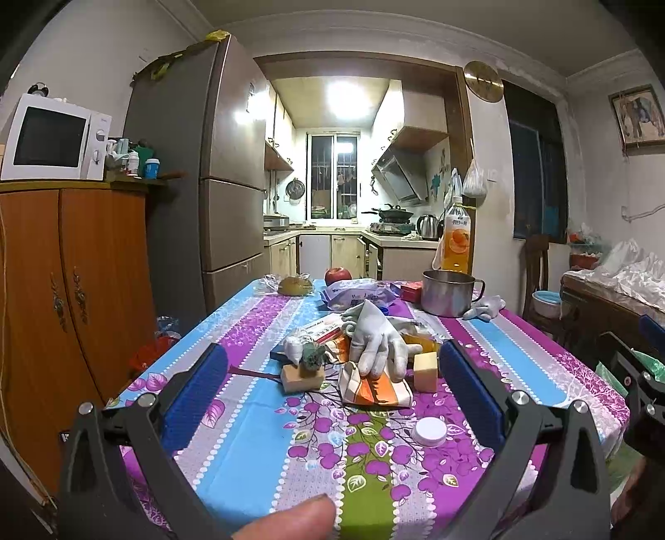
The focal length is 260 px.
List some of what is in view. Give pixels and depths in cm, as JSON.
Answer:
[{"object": "white lid", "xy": [430, 430], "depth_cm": 22.1}, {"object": "worktop", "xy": [258, 420], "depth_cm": 25.0}, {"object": "white glove", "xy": [376, 341], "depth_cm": 34.1}]

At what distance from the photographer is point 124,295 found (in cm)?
64.2

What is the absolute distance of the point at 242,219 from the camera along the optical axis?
108.8cm

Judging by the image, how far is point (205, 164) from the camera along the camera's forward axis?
0.780 meters

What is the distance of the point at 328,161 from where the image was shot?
3521mm

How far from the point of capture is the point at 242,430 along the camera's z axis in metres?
0.232

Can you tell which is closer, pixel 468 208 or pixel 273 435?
pixel 273 435

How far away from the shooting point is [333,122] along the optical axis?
311.0 centimetres

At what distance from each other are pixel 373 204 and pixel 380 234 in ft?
4.325

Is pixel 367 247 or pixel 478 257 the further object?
pixel 367 247

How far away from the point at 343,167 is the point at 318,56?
7.628 feet

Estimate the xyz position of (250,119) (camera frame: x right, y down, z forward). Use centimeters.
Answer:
(-41.2, -75.9, 102.3)

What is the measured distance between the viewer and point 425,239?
73.98 inches

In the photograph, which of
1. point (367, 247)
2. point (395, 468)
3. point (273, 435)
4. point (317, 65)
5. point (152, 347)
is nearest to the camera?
point (395, 468)

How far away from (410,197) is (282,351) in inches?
99.07

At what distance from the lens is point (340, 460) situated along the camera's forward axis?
20.0 centimetres

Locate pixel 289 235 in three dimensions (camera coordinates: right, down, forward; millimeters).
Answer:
(-472, -409, 2588)

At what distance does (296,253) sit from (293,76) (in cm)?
198.0
